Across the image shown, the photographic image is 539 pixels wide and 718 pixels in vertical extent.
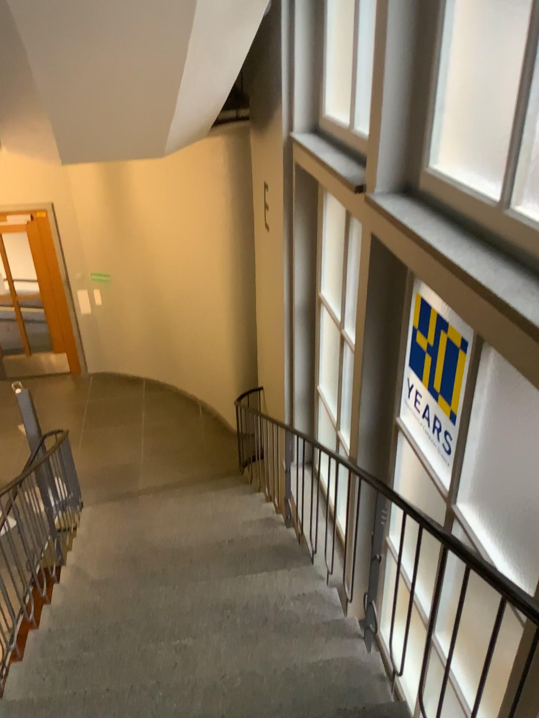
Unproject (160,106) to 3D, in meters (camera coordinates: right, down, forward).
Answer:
(-0.66, -1.50, 3.63)

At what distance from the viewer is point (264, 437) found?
16.2 ft

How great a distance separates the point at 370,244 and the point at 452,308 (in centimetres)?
88

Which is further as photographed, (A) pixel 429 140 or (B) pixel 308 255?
(B) pixel 308 255

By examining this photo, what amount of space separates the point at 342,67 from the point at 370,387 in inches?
73.5

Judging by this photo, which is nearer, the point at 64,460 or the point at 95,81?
the point at 95,81

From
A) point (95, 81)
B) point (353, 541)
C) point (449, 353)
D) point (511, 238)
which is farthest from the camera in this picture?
point (353, 541)

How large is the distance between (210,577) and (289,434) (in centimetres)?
130

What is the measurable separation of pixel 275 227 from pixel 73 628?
3.04 meters

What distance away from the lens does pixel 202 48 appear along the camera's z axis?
3.11 m

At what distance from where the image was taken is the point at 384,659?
8.19 feet

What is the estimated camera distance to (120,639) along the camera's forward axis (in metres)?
2.80

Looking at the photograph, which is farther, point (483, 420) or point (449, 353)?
point (449, 353)

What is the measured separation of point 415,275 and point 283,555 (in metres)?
2.25

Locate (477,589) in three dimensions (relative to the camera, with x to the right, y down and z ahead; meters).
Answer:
(0.67, 0.76, 1.90)

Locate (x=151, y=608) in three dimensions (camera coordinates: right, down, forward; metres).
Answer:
(-0.61, 1.36, 3.12)

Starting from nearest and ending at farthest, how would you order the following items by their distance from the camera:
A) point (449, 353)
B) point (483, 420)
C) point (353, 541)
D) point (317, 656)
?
1. point (483, 420)
2. point (449, 353)
3. point (317, 656)
4. point (353, 541)

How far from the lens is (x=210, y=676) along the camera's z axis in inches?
96.7

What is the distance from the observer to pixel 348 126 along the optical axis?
339 cm

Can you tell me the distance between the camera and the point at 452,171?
2.32 m

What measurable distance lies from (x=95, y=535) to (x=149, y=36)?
11.1 ft

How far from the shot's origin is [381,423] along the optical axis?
10.5 ft

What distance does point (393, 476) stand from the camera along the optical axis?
335 cm
